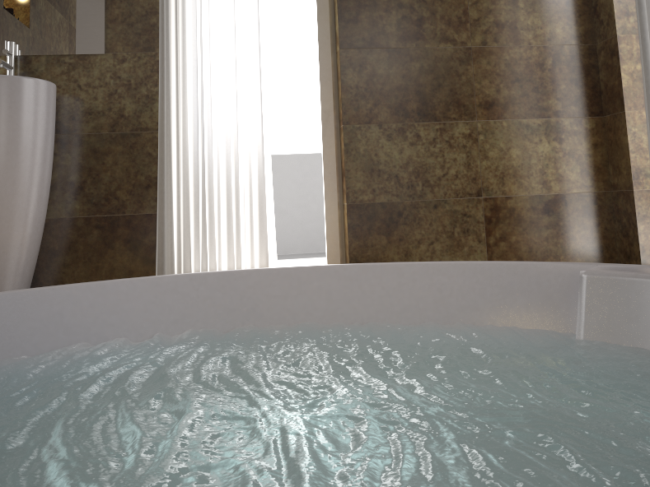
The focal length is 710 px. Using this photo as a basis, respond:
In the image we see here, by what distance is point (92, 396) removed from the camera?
1225 millimetres

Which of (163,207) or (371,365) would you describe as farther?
(163,207)

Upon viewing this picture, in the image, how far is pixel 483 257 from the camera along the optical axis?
10.9 feet

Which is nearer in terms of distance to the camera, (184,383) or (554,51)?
(184,383)

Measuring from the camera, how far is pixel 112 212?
3138mm

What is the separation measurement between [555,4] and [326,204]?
1481 millimetres

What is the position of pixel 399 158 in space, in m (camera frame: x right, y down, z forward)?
(0.34, -0.39, 3.25)

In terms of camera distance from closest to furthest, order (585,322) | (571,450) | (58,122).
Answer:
(571,450) → (585,322) → (58,122)

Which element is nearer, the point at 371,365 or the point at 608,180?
the point at 371,365

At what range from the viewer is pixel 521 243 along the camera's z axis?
131 inches

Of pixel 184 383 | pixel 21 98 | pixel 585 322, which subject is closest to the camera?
pixel 184 383

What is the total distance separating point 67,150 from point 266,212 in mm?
902

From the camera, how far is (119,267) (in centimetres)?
315

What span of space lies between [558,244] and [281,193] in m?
2.85

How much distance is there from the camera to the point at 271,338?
1666 mm

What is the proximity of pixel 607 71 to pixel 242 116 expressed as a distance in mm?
1730

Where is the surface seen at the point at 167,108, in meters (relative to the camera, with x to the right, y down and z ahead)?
(-0.69, -0.58, 3.08)

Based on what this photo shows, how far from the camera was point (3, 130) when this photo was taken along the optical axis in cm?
267

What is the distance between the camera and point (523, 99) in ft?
10.8

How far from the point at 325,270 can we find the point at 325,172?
1.51 m

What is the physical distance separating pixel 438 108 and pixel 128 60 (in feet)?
4.69

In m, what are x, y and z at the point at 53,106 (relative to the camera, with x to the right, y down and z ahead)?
(-1.10, -0.55, 2.87)

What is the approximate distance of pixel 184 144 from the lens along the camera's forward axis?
3.10 metres
